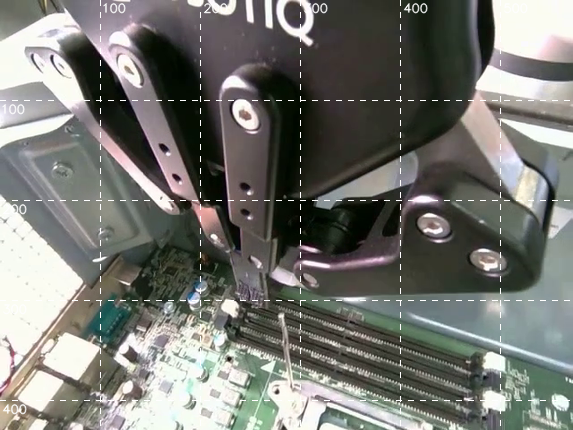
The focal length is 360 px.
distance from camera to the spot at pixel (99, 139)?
11.1 cm
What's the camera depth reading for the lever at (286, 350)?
20.5 cm
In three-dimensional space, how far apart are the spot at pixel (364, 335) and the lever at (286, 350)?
4.8 cm
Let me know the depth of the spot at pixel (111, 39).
7.1 cm
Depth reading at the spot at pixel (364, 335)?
21.3 cm
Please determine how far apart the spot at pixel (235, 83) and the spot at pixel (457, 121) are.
4.1 cm
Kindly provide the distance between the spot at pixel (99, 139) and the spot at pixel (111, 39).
4.8 cm
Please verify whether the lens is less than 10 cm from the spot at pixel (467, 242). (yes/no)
Yes
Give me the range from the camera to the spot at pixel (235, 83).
6.6 cm
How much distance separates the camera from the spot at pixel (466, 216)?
6.8 cm
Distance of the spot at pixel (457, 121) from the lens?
6.3 cm
